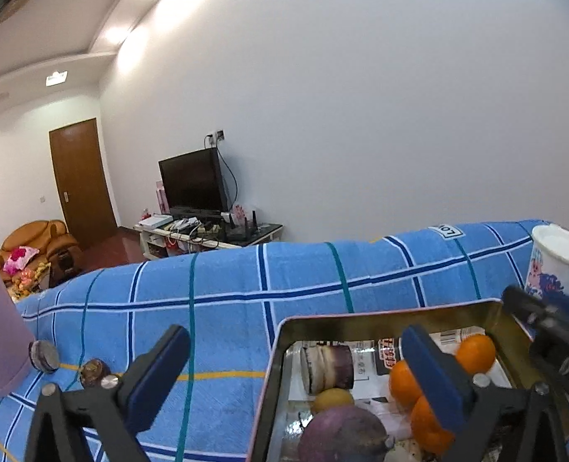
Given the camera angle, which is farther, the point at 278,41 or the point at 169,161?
the point at 169,161

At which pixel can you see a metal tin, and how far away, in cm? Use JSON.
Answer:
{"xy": [387, 317], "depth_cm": 18.3}

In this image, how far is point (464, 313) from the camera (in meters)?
0.172

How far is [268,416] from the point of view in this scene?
0.130m

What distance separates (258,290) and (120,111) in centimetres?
363.2

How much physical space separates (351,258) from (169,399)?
0.225 m

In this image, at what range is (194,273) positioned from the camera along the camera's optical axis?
10.39 inches

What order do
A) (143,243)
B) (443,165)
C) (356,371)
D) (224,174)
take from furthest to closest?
(143,243), (224,174), (443,165), (356,371)

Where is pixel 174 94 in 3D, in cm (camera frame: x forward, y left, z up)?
(183.8, 95.5, 120.0)

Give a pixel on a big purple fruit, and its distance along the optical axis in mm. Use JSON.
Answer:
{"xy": [342, 447], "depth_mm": 87}

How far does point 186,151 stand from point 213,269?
1.991 metres

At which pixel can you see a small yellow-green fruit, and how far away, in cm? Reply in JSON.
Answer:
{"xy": [331, 400], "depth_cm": 13.7}

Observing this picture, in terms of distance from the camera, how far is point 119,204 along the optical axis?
346.3 cm

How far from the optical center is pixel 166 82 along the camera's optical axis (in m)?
1.856

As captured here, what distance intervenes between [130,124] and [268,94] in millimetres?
2174

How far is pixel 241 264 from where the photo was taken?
26.6 centimetres

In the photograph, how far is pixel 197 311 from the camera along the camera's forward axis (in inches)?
9.34

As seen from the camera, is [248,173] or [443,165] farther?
[248,173]

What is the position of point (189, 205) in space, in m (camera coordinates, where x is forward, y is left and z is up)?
(1.910, 0.749, 0.208)

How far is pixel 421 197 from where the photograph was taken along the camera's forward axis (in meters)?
1.047
